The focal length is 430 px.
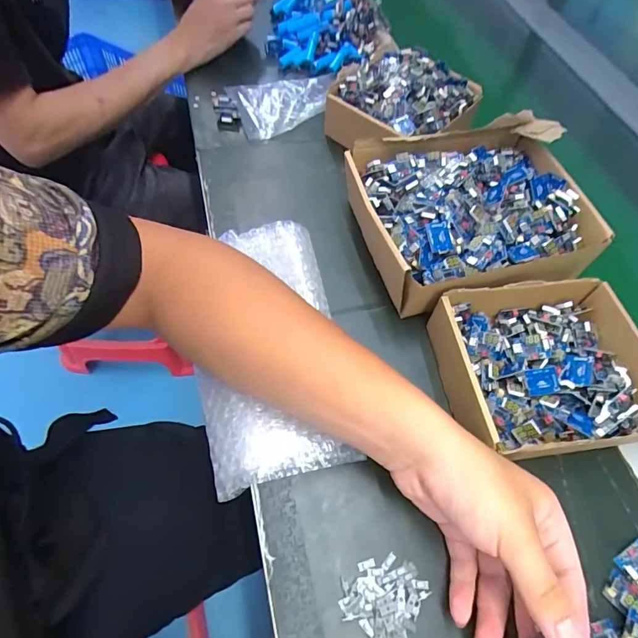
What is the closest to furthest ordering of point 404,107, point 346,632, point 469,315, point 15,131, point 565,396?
point 346,632, point 565,396, point 469,315, point 404,107, point 15,131

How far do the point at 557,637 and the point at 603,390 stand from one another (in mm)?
200

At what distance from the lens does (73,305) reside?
0.929 feet

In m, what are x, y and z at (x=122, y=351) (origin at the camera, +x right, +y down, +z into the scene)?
(-0.513, 0.084, 1.130)

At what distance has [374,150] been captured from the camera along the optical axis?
45.8 cm

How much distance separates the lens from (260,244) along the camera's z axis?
0.411 metres

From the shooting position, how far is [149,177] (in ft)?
2.726

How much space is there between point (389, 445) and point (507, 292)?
0.196 m

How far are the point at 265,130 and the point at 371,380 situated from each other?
42.1 centimetres

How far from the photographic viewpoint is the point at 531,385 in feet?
1.161

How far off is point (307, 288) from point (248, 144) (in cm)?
27.9

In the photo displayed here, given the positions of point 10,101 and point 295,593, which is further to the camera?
point 10,101

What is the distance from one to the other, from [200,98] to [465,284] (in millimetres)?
466

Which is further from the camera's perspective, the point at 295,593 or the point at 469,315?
the point at 469,315

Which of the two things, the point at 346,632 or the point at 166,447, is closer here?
the point at 346,632

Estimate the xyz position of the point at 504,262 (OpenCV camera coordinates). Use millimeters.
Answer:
(171, -53, 384)

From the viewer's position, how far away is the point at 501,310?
0.405 m

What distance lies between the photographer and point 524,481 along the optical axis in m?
0.267

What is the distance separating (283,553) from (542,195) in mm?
410

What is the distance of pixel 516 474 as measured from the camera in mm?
267

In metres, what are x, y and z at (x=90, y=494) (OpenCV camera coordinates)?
(-0.227, 0.174, 0.436)

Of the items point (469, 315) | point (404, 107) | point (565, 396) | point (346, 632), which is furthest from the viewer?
point (404, 107)

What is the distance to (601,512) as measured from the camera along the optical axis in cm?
33.4
